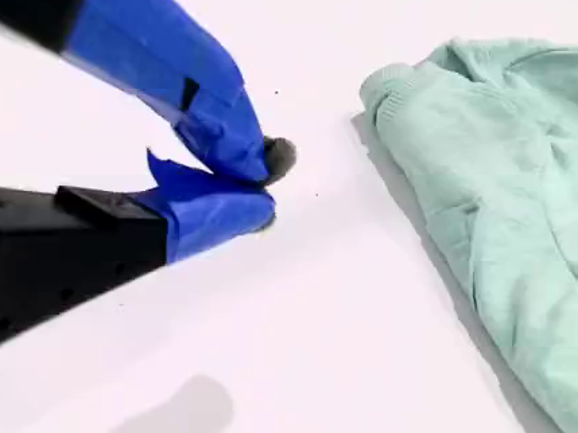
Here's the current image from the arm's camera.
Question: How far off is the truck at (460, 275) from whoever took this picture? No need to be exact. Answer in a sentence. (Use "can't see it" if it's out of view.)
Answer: can't see it

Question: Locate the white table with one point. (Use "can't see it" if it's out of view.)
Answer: (310, 366)

